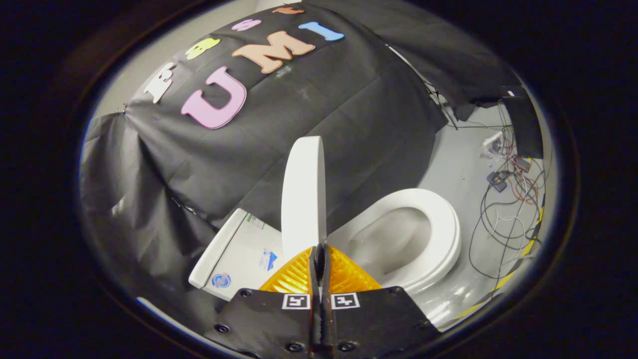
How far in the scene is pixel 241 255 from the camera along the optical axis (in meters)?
0.33

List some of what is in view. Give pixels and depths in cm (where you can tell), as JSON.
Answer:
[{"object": "open bowl", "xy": [394, 239], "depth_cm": 37.0}, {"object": "white seat", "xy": [445, 225], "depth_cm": 23.4}, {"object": "white toilet lid", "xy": [303, 200]}, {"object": "white tank", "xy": [239, 249], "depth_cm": 34.2}]

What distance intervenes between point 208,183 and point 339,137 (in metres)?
0.62

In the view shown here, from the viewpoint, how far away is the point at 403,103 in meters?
0.68

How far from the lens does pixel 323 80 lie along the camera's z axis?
575mm

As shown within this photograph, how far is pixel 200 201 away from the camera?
1.923ft

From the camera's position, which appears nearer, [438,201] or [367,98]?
[438,201]

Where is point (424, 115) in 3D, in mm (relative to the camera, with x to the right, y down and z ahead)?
(600, -477, 741)

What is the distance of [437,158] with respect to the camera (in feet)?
2.72

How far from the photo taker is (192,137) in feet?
1.74

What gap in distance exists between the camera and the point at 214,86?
473mm

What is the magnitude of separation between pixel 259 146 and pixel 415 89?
3.091 feet

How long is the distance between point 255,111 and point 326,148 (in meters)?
0.35

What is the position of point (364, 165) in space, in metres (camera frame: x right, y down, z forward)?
(0.184, -0.103, 0.703)

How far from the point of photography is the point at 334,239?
43.9 centimetres

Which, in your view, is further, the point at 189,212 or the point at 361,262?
the point at 189,212

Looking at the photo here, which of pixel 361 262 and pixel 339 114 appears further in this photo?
pixel 339 114

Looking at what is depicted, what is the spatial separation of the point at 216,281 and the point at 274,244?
9.59 inches
